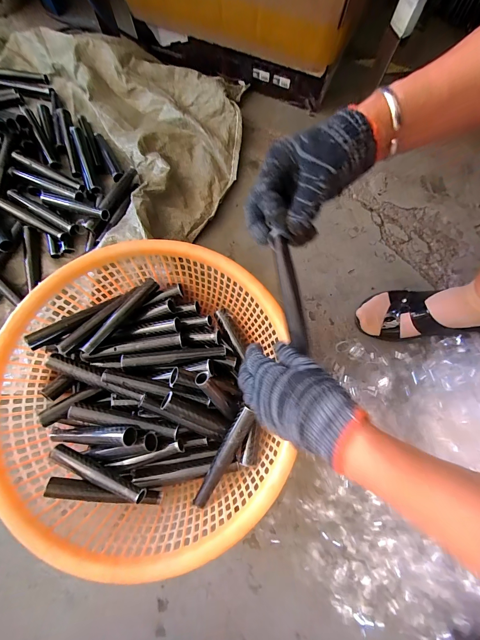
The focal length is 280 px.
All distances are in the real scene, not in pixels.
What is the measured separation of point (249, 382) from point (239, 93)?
651 millimetres

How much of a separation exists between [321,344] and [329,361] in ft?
0.11

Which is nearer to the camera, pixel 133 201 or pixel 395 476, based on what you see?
pixel 395 476

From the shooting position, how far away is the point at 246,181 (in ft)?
1.89

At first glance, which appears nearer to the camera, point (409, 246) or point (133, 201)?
point (133, 201)

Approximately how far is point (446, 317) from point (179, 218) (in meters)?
0.47

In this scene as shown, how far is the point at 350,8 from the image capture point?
469 mm

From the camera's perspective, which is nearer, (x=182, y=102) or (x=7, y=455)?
(x=7, y=455)

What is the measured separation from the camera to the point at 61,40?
1.868ft

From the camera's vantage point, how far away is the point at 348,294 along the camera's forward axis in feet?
1.69

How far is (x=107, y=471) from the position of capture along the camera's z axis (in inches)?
14.68

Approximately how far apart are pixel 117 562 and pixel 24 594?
0.714 ft

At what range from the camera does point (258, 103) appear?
2.015 ft

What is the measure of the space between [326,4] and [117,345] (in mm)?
681

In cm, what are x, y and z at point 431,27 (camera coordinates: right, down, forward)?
(47.4, -72.6, 68.8)

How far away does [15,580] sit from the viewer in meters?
0.40

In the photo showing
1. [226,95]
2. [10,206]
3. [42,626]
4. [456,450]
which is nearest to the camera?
[456,450]

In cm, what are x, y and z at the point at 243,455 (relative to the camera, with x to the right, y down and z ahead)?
(0.5, 18.1, 37.0)

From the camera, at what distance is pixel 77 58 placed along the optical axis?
0.56m

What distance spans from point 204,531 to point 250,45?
31.75 inches

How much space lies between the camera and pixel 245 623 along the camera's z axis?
0.40 meters

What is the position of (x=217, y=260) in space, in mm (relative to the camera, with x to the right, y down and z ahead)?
(-33, -84, 395)

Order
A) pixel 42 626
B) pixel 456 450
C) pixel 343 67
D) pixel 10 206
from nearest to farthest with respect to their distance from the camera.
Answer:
1. pixel 456 450
2. pixel 42 626
3. pixel 10 206
4. pixel 343 67
